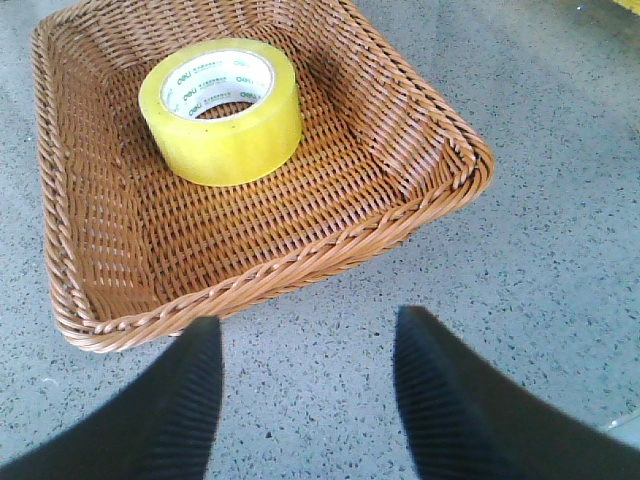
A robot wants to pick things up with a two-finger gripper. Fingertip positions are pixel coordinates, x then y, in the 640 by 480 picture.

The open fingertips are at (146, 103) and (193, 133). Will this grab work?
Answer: No

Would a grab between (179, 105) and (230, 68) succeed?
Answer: No

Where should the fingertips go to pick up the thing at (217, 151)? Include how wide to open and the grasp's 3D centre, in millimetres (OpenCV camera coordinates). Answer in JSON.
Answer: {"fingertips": [[131, 125], [207, 110]], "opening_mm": 57, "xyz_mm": [-113, -75, 369]}

